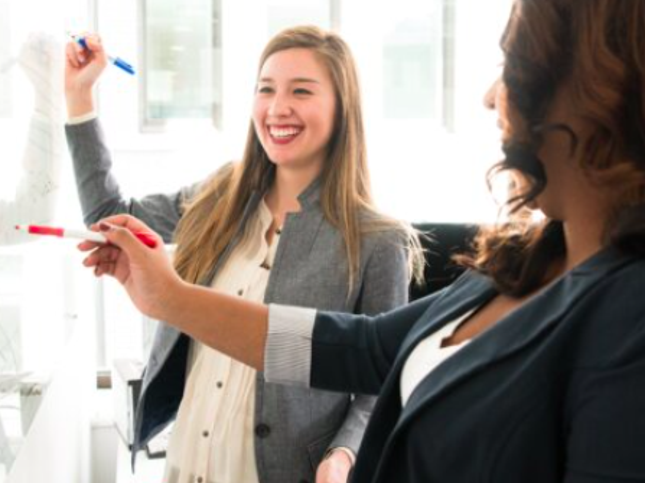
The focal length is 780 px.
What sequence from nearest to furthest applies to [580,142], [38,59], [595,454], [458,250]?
[595,454] < [580,142] < [38,59] < [458,250]

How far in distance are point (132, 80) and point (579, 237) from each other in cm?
211

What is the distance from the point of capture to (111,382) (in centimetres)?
249

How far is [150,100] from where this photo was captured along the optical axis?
8.87ft

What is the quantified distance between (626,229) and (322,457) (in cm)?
90

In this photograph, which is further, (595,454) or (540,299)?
(540,299)

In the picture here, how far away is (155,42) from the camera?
270cm

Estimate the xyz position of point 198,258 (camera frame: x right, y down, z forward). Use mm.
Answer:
(-240, 34, 1511)

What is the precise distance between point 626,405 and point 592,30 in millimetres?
305

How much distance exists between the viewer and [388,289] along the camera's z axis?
1.41m

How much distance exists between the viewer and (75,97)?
157 cm

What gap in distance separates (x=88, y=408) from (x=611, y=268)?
2068 mm

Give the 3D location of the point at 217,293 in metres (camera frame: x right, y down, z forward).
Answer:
(-0.14, 0.07, 1.07)

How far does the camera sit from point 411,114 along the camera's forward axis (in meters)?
2.86

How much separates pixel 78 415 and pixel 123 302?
661 mm

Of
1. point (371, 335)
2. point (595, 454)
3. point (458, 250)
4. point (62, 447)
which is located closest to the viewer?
point (595, 454)

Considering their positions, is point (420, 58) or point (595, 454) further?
point (420, 58)

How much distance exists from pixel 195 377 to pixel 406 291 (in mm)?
432

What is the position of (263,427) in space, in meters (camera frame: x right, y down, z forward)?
(-0.10, 0.32, 1.35)

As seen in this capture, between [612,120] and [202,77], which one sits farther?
[202,77]

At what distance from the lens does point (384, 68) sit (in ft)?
9.26

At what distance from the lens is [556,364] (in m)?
0.62

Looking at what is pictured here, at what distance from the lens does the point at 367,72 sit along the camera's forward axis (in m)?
2.71
